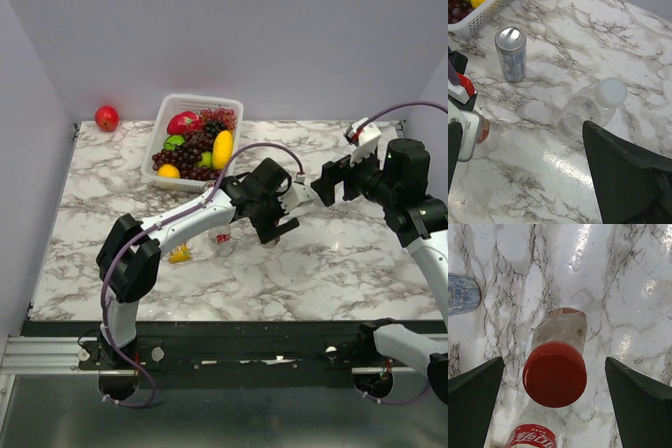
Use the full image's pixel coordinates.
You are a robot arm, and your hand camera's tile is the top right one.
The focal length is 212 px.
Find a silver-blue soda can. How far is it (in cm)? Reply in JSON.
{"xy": [511, 54], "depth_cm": 34.6}
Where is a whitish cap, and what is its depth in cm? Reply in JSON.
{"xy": [611, 92], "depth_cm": 22.4}
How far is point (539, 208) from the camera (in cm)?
39.1
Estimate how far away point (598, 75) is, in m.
0.476
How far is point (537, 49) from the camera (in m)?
0.493
